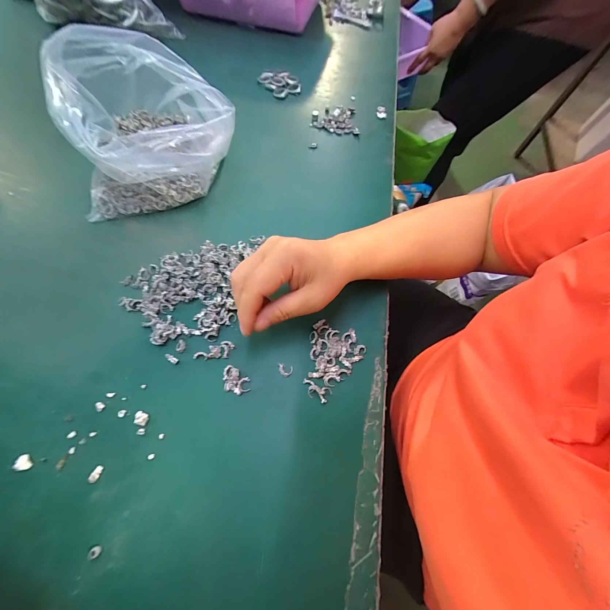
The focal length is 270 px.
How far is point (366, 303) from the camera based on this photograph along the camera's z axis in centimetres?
29.7

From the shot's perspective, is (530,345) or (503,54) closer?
(530,345)

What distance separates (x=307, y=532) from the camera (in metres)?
0.216

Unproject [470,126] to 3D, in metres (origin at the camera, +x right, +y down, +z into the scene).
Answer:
(0.491, -0.529, 0.814)

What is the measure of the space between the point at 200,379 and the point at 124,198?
23.9cm

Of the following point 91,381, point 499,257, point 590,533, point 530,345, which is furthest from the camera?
point 499,257

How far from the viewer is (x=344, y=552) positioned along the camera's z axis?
0.689 ft

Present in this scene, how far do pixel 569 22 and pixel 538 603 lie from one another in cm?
92.5

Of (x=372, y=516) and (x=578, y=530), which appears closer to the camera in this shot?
(x=578, y=530)

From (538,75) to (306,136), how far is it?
721 millimetres

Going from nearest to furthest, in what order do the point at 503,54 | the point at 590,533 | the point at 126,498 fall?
the point at 590,533 < the point at 126,498 < the point at 503,54

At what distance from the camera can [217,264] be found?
1.001 ft

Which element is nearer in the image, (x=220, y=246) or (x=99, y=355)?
(x=99, y=355)

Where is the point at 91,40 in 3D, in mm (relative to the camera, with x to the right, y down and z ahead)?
(-195, -241, 251)

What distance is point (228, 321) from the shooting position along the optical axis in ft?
0.914

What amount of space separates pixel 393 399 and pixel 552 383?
0.639 ft

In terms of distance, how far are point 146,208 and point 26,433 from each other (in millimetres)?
249

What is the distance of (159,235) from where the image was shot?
1.069ft

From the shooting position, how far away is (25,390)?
24.5 centimetres

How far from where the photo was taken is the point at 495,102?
2.494ft

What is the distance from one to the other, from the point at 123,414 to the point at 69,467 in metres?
0.051

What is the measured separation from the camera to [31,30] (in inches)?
22.24

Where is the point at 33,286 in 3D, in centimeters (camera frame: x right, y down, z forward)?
(-28.6, -1.9, 28.9)
